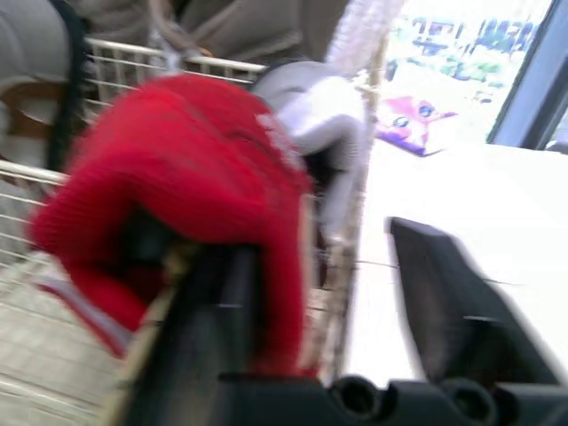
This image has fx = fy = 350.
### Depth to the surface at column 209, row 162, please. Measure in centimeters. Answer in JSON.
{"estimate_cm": 7.0}

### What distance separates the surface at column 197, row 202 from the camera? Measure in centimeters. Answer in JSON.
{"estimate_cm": 6.5}

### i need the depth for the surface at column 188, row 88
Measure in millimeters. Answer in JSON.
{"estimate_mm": 90}

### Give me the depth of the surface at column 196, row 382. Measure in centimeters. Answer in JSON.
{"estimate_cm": 7.1}

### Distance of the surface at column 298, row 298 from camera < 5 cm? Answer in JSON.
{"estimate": false}

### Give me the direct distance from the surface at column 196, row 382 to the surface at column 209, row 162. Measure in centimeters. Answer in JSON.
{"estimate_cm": 4.5}

